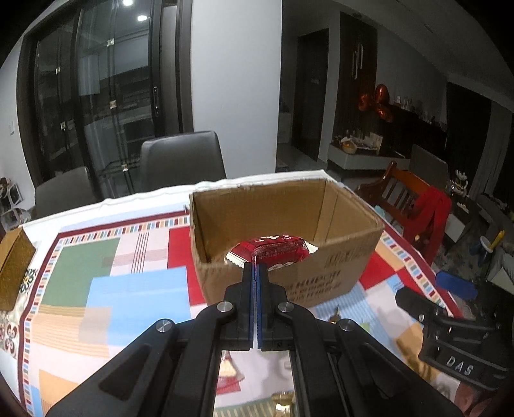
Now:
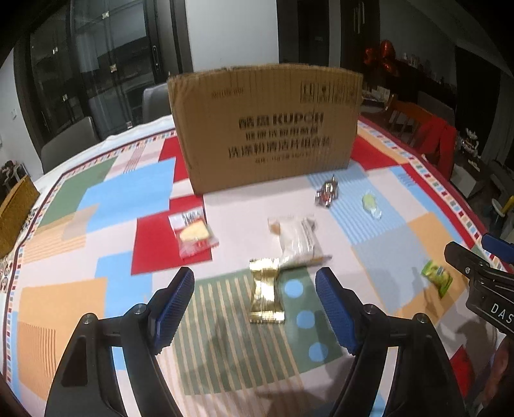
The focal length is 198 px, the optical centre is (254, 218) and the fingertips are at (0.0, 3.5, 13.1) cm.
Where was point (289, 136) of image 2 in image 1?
[307, 291]
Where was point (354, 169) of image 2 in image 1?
[355, 290]
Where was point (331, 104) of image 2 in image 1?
[350, 261]
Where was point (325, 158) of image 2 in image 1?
[333, 293]
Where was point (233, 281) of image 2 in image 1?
[259, 405]
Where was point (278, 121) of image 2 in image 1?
[300, 285]
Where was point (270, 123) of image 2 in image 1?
[293, 287]
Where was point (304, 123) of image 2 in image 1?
[322, 280]
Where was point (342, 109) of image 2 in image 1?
[359, 260]
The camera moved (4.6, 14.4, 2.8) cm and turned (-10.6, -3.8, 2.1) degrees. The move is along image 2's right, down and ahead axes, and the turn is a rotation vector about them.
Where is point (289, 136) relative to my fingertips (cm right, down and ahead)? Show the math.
Match in image 1: (307, 291)
Lens distortion: too large to triangulate
Estimated depth ≈ 21.8 cm
Right of the camera ≈ 4.1 cm
Down from the camera ≈ -9.7 cm
From the fingertips = (right, down, depth) - fingertips = (4.1, -9.7, 21.8) - (0.0, 3.5, 13.1) = (4.1, -13.2, 8.7) cm
Between the fingers? no
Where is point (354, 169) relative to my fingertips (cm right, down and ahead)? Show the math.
Match in image 1: (355, 290)
Lens distortion: too large to triangulate
Estimated depth ≈ 28.3 cm
Right of the camera ≈ 16.0 cm
Down from the camera ≈ -7.9 cm
From the fingertips = (right, down, depth) - fingertips = (16.0, -7.9, 28.3) - (0.0, 3.5, 13.1) = (16.0, -11.4, 15.2) cm
Between the fingers? no
